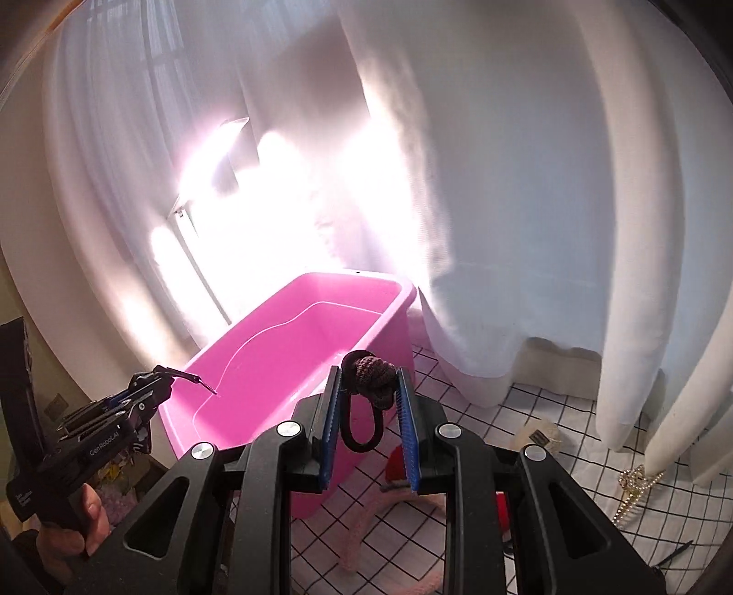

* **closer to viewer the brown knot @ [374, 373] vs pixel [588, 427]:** the brown knot @ [374, 373]
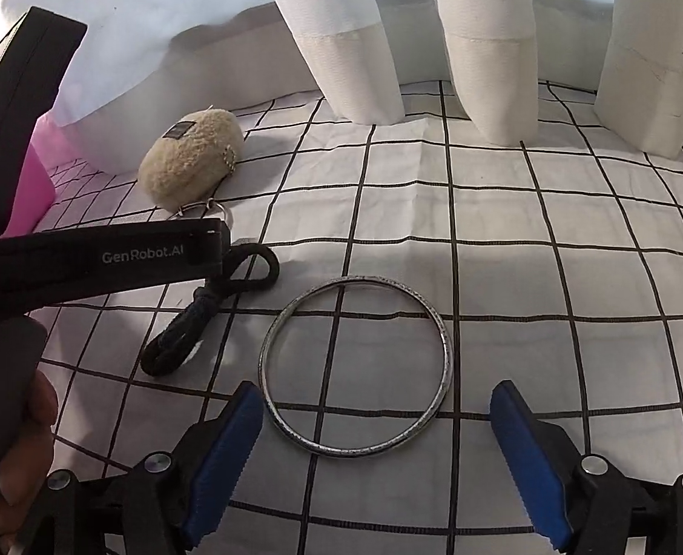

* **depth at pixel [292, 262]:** 6.7in
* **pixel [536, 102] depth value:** 7.0in
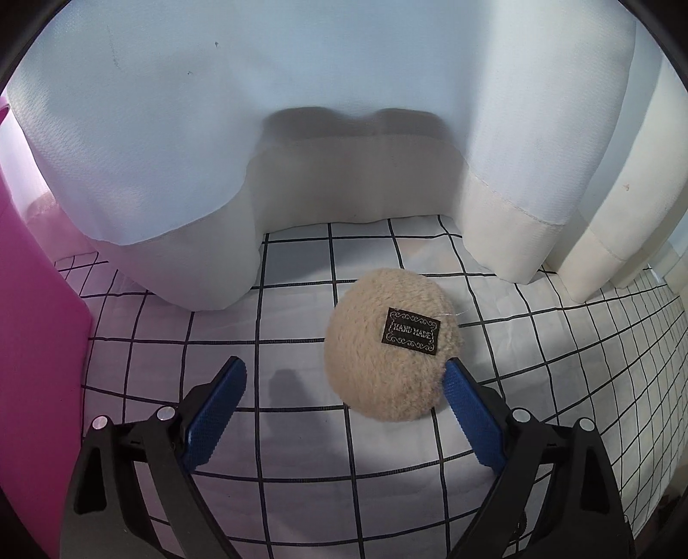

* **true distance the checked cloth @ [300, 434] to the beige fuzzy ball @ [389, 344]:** 2.6in
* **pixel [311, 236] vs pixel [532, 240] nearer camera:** pixel [532, 240]
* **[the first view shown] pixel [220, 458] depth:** 2.5in
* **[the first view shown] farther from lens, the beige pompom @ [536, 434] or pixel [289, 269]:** pixel [289, 269]
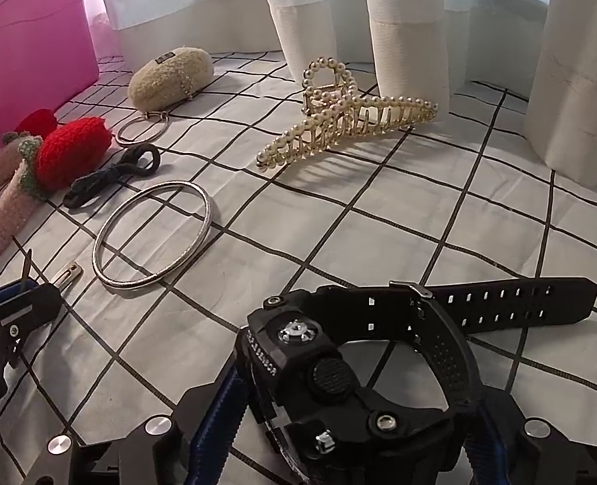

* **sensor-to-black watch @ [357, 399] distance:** 2.8in
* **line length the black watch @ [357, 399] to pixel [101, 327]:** 5.0in
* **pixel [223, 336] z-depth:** 5.3in
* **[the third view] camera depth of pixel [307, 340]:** 5.8in
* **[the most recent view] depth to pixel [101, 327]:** 5.7in
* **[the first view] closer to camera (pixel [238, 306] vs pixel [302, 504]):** pixel [302, 504]
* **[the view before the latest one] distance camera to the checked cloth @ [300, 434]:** 4.7in
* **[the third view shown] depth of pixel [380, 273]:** 5.3in
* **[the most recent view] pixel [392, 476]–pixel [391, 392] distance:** 2.0in
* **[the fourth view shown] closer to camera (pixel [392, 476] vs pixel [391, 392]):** pixel [392, 476]
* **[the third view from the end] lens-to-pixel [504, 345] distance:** 4.9in
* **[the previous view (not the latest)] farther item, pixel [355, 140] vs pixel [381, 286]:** pixel [355, 140]
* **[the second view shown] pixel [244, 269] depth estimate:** 6.8in
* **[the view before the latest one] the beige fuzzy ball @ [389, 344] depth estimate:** 4.2in
